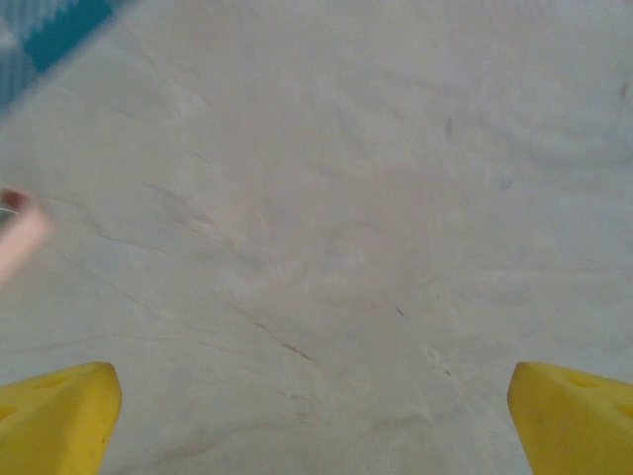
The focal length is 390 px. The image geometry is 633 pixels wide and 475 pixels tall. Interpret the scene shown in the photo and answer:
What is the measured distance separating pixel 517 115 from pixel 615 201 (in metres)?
0.067

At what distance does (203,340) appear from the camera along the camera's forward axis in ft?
0.476

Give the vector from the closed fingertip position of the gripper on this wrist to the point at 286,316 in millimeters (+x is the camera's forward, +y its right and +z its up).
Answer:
(58, -10, 5)

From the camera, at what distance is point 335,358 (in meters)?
0.143

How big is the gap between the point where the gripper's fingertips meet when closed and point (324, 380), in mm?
49

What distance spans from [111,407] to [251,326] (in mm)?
63

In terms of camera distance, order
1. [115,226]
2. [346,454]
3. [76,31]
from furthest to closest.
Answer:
[76,31] > [115,226] > [346,454]

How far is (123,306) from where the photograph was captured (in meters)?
0.151

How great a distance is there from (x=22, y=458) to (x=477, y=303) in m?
0.148

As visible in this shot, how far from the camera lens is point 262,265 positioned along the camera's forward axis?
0.162 m

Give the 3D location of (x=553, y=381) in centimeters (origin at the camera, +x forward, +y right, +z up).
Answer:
(7.7, 4.9, -2.9)

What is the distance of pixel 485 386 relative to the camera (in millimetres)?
140

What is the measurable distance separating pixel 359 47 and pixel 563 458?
234 mm

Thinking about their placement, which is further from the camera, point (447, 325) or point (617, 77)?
point (617, 77)

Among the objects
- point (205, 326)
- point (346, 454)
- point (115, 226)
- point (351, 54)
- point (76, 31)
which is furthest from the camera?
point (76, 31)

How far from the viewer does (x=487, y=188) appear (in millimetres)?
187

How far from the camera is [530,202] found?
183mm

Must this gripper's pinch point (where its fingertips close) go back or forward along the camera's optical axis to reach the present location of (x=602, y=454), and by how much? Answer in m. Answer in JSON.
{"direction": "back", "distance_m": 0.028}

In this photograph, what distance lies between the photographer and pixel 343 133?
203mm

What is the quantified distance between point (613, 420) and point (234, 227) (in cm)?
14.1

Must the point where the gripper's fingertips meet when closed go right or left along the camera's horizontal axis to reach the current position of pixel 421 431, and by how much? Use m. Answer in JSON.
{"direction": "right", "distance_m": 0.037}

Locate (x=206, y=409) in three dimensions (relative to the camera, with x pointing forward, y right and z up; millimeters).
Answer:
(133, -36, -59)

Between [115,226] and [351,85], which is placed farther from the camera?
[351,85]

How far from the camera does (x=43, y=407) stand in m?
0.069

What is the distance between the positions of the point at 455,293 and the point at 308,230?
2.64 inches

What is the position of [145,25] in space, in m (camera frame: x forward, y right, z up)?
(0.250, -0.107, 0.139)
